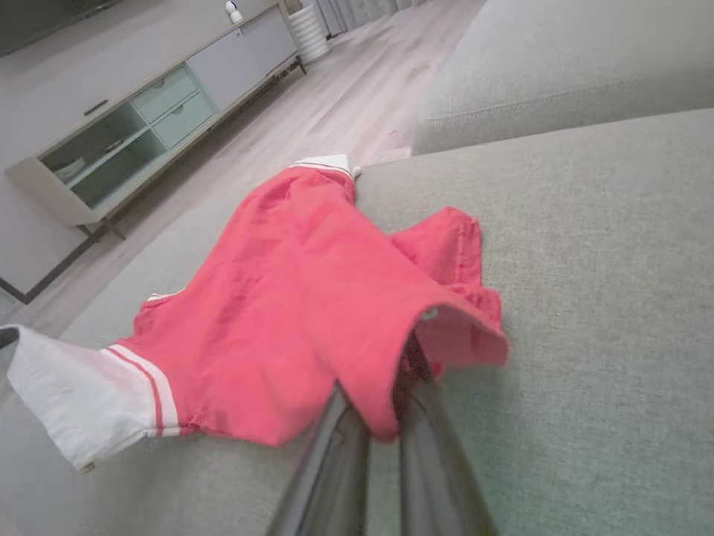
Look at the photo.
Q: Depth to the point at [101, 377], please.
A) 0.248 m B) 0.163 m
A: A) 0.248 m
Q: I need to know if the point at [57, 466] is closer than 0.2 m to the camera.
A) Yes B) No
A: B) No
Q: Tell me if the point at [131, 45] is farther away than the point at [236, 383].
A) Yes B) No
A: A) Yes
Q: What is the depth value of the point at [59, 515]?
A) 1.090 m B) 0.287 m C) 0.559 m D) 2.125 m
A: B) 0.287 m
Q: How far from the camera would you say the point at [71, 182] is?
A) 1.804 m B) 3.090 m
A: A) 1.804 m
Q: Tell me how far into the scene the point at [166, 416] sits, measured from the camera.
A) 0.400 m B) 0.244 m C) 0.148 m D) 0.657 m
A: B) 0.244 m
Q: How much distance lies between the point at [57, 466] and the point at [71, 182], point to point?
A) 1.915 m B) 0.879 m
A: A) 1.915 m
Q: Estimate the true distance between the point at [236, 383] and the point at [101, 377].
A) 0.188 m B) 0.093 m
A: B) 0.093 m
